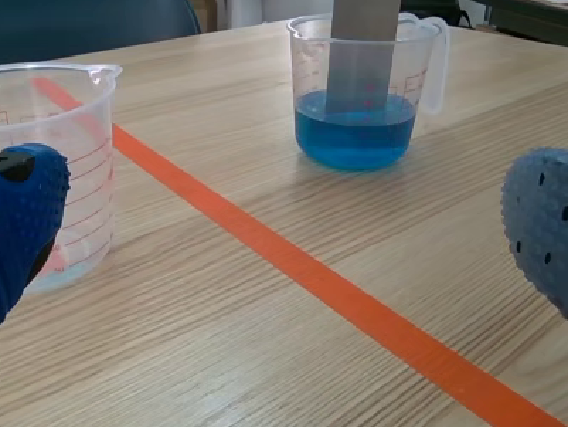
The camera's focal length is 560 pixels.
> How much extra distance from the camera does pixel (356, 24) have compared with pixel (101, 414)? Use centimetres.
16 cm
> How much extra distance from the camera does pixel (349, 241) have compared with pixel (380, 363)? Use centimetres.
8 cm
> How much extra distance from the camera does pixel (317, 155) have compared with pixel (438, 246)? Use centimetres.
7 cm
